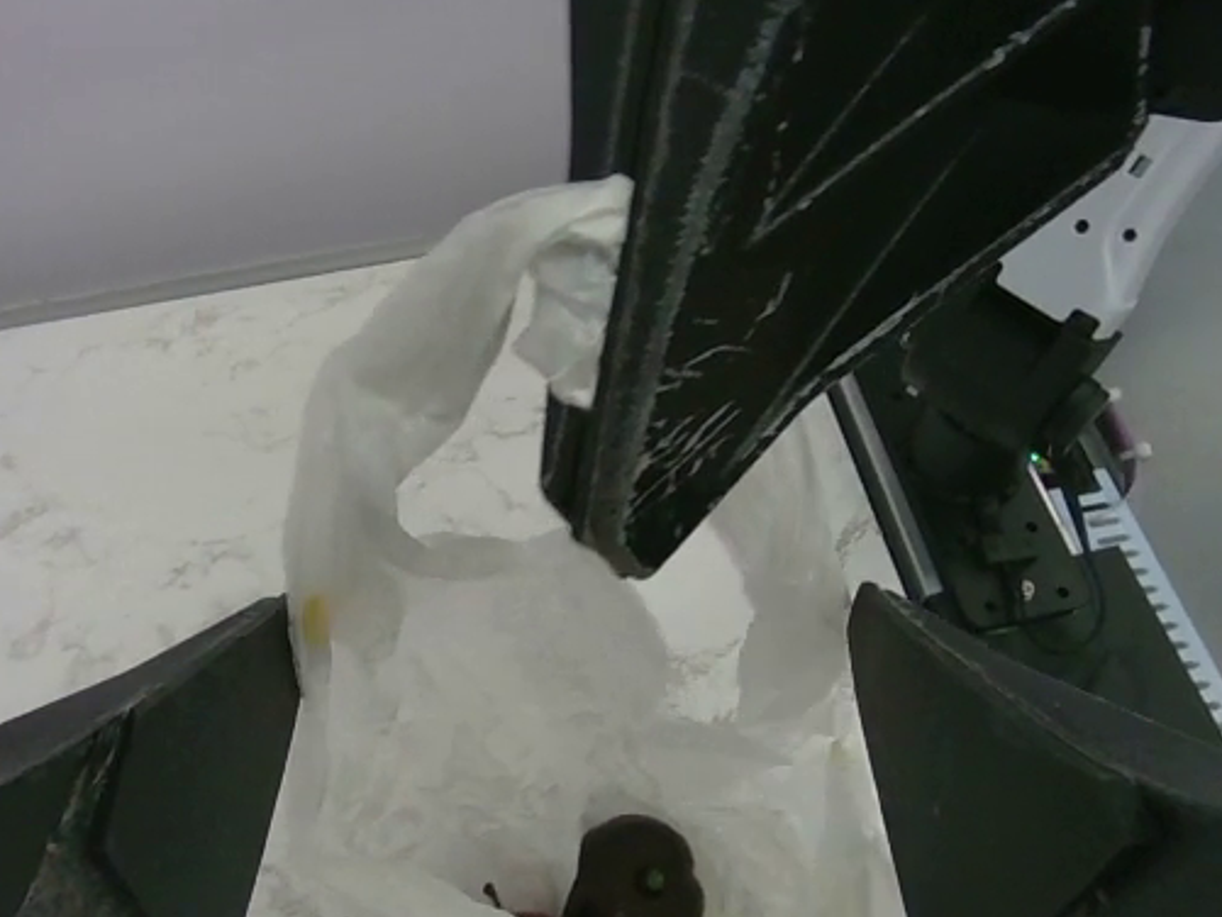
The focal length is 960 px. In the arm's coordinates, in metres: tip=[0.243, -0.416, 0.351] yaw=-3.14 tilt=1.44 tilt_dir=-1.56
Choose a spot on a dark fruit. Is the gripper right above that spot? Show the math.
Dark fruit: at (635, 901)
Spot straight below the gripper: (571, 616)
Error right in the image ~ -0.001 m
Error up in the image ~ -0.001 m
Image right, in the arm's axes = (cos(yaw), sin(yaw)) = (cos(-3.14), sin(-3.14)) = (-1.000, -0.002)
Image up, in the arm's axes = (-sin(yaw), cos(yaw)) = (0.002, -1.000)
Move = error right * image right + error up * image up = -0.001 * (-1.000, -0.002) + (-0.001) * (0.002, -1.000) = (0.001, 0.001) m
New position = tip + move = (0.243, -0.416) + (0.001, 0.001) = (0.244, -0.415) m
Length of the move = sqrt(0.001**2 + 0.001**2) = 0.001 m
Lined up (within 0.02 m)? 0.001 < 0.02, so yes
